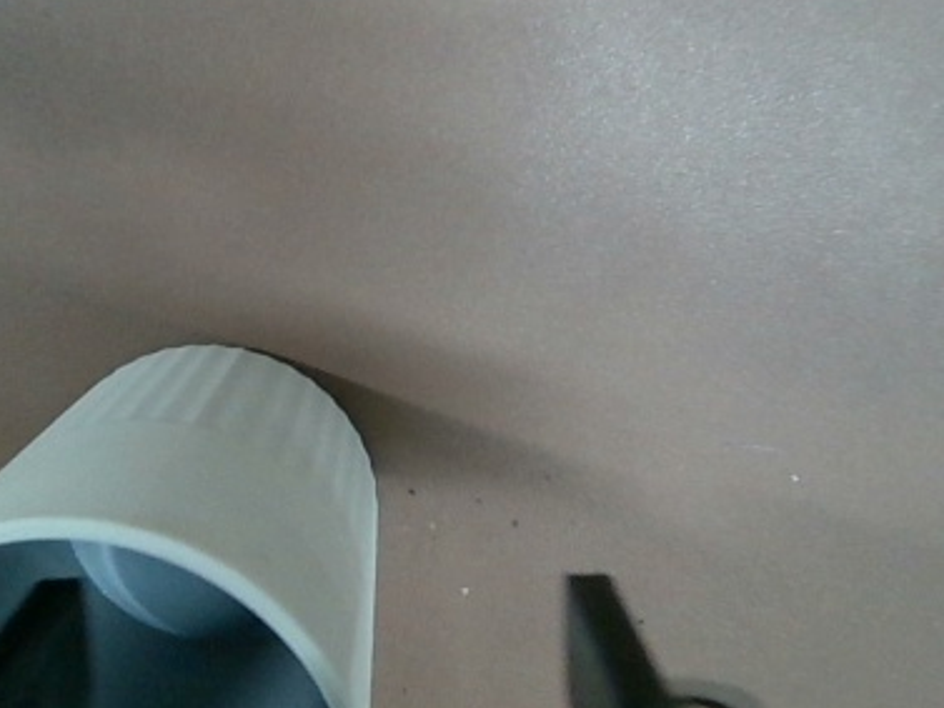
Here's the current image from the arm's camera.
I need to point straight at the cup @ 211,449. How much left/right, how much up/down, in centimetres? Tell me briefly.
2.0 cm to the left and 2.6 cm up.
